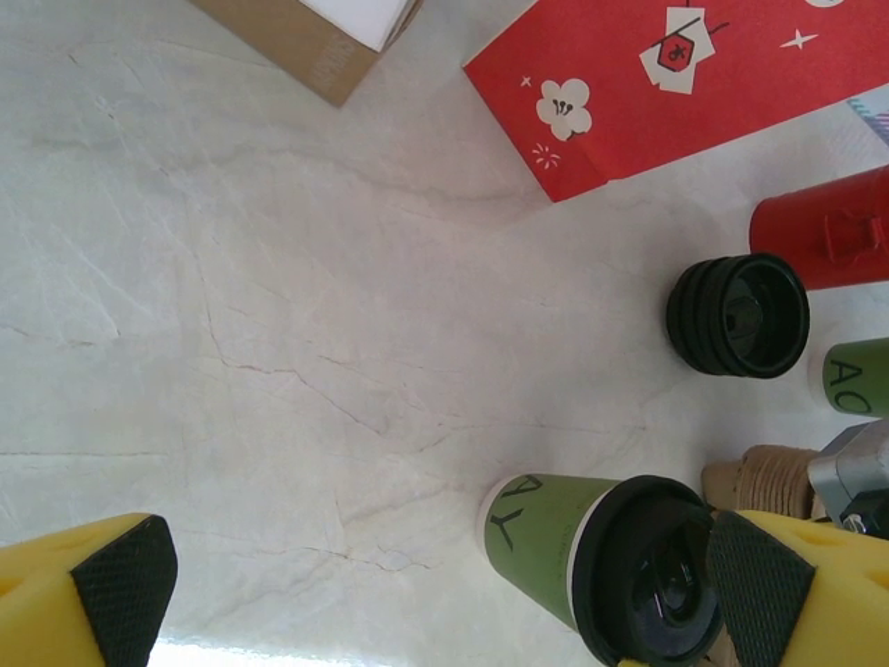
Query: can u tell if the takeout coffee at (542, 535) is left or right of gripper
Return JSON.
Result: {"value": "right"}
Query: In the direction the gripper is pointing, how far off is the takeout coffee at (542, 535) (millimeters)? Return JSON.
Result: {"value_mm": 125}
